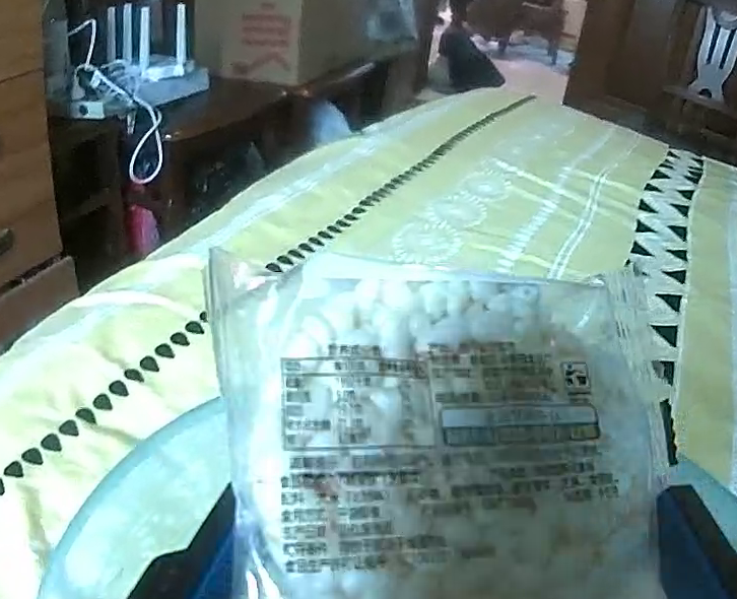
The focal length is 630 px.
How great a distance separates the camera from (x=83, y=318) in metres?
0.497

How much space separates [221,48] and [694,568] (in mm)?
1596

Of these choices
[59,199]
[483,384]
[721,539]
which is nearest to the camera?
[721,539]

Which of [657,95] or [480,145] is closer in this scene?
[480,145]

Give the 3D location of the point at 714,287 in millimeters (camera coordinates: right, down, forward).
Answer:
(429, -20, 692)

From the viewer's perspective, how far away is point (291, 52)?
1.423m

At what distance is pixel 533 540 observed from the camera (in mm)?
91

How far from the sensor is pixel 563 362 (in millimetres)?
108

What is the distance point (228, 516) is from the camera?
0.297 ft

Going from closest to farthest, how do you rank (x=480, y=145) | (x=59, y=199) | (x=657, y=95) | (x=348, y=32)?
(x=480, y=145) → (x=59, y=199) → (x=348, y=32) → (x=657, y=95)

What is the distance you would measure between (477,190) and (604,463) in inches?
28.57

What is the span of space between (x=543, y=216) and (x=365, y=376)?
711 millimetres

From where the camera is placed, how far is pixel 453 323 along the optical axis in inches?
4.24

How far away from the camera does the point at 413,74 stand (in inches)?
95.10

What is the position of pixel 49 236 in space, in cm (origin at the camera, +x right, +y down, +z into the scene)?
(-59.4, -12.4, 104.3)

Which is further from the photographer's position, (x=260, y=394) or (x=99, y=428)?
(x=99, y=428)

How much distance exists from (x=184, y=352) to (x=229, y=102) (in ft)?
3.333

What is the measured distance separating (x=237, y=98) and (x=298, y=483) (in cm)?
140.4

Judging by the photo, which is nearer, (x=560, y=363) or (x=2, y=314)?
(x=560, y=363)

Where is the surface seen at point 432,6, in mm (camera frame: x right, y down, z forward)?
(243, -1254, 2444)

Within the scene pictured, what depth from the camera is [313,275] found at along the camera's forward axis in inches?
4.22

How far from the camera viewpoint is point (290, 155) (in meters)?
1.567

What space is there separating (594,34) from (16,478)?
2.049m
